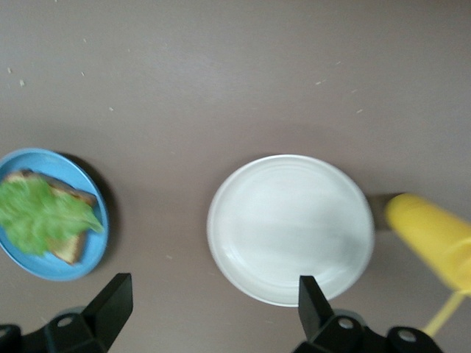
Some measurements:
How far away along the pointing direction is the leaf from the gripper fingertips in mm?
230 mm.
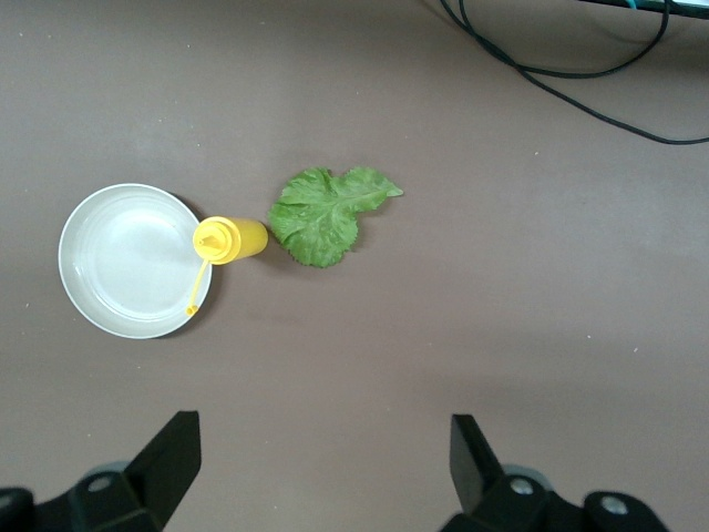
How far away along the pointing direction is the leaf from the gripper fingertips in mm?
392 mm.
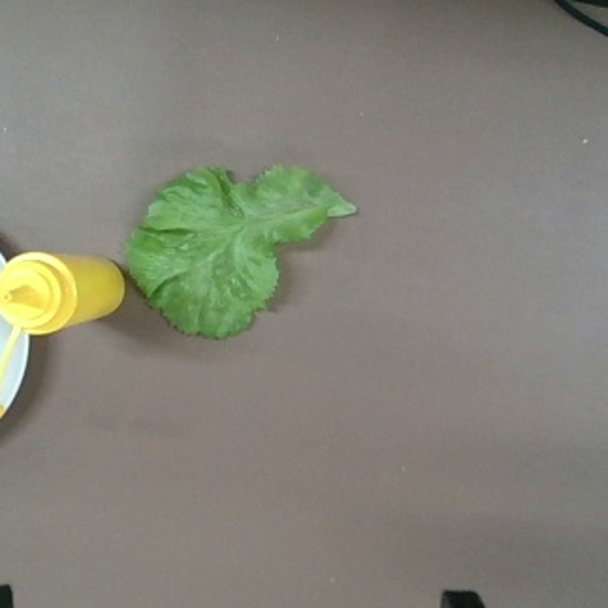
How far away along the pointing direction is the leaf from the gripper fingertips in mm?
385 mm.
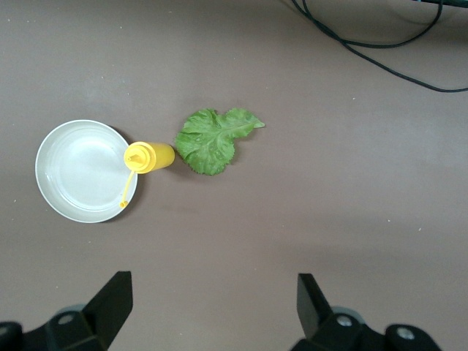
How far away along the pointing direction is the leaf from the gripper fingertips in mm?
385 mm.
